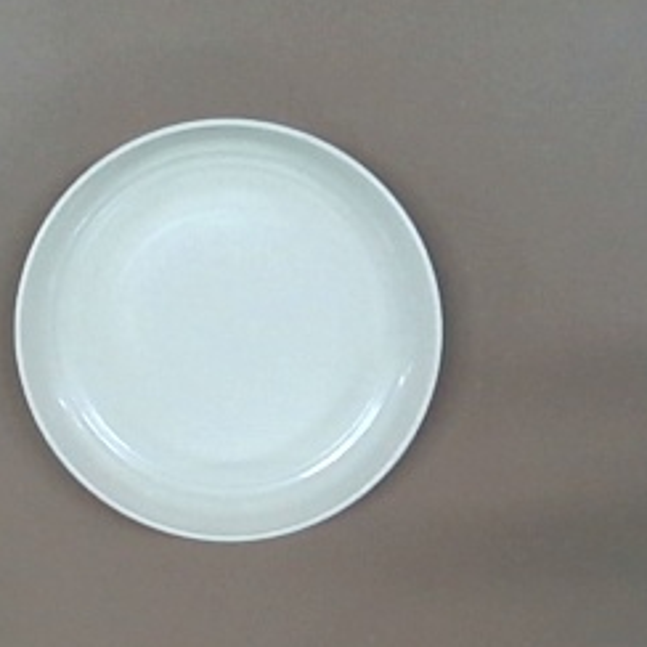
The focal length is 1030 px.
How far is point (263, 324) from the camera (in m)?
0.49
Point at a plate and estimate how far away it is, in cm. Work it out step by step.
Location: (232, 300)
Edges: (17, 330), (441, 330)
Size in the image = 441 - 17 = 424 px
Real size ≈ 19.7 cm
Depth = focal length × real size / size in the image = 1030 × 19.7 / 424 = 47.9 cm
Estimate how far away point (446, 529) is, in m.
0.53
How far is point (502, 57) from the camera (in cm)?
46.4
